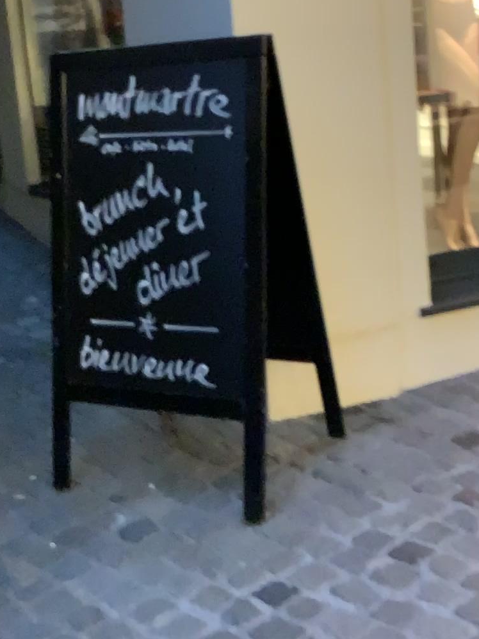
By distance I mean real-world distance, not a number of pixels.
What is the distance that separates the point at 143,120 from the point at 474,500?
51.8 inches

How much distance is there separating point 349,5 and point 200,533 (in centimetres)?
168

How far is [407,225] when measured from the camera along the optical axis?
344cm

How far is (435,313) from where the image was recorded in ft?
11.7

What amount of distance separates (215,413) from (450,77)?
2.02m

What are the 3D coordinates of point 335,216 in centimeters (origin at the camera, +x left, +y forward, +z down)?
(-31, 330, -33)

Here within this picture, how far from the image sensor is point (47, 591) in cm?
244

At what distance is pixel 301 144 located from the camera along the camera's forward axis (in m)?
3.19

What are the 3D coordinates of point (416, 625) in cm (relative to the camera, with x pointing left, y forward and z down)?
(-36, 217, 62)

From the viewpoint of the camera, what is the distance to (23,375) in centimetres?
396

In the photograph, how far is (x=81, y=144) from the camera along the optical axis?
284 cm

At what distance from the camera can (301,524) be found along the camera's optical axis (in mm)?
2640

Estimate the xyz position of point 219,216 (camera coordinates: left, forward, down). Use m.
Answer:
(0.05, 2.62, -0.26)

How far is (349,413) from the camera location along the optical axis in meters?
3.37

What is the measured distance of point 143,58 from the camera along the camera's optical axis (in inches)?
107
